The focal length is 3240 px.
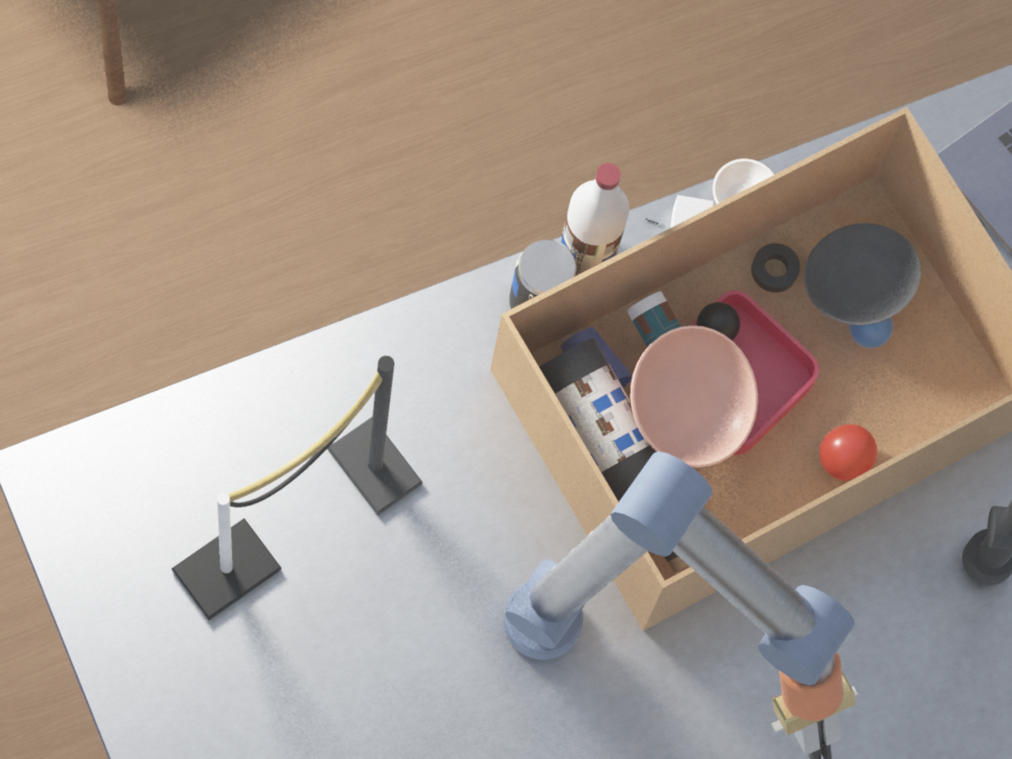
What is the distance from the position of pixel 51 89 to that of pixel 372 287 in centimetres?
59.0

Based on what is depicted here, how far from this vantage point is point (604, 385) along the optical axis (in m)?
4.10

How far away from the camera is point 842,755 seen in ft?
13.51

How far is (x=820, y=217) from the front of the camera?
4343 millimetres

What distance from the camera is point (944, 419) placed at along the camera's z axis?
426.6 cm

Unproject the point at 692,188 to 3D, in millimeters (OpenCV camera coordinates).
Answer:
(251, -256, 4346)

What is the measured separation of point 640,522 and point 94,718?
0.97 metres

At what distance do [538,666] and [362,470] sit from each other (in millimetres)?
340

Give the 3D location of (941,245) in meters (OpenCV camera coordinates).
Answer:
(0.573, -0.176, 4.266)

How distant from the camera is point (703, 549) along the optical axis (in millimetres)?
3462

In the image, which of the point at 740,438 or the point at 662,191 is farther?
the point at 662,191

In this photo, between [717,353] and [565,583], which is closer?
[565,583]

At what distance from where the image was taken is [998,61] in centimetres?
514.9

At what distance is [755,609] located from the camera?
353.4cm

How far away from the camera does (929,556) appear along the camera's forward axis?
13.809 ft

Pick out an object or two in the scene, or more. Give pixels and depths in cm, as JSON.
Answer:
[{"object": "bottle", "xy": [596, 219], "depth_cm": 409.6}, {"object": "ball", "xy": [720, 319], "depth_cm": 419.3}]

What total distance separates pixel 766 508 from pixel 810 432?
0.12 m

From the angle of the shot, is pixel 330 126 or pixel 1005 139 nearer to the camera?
pixel 1005 139
